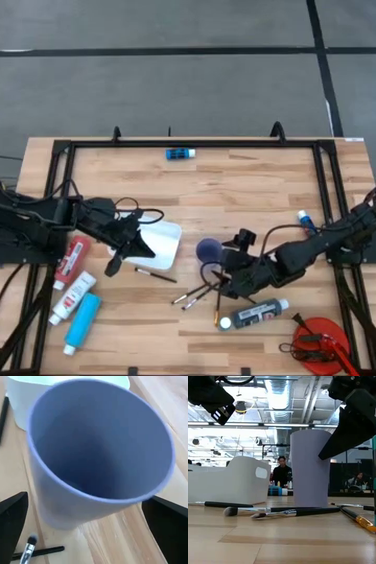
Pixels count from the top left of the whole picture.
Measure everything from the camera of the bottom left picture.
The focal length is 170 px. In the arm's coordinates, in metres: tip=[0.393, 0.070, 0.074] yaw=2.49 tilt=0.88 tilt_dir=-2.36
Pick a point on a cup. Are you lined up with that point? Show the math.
Cup: at (99, 454)
Where the gripper would land if it went straight down: (68, 522)
Gap right in the image ~ 0.014 m
Gap up in the image ~ 0.041 m
Image right, in the arm's axes = (cos(yaw), sin(yaw)) = (cos(2.49), sin(2.49)) = (-0.795, 0.606)
Image up, in the arm's axes = (-sin(yaw), cos(yaw)) = (-0.606, -0.795)
Move = gap right * image right + gap up * image up = 0.014 * (-0.795, 0.606) + 0.041 * (-0.606, -0.795) = (-0.036, -0.024) m
Target = tip + move = (0.393, 0.070) + (-0.036, -0.024) = (0.357, 0.046) m
Distance to move = sqrt((-0.036)**2 + (-0.024)**2) = 0.043 m
Lined up (within 0.02 m)? 0.043 >= 0.02, so no
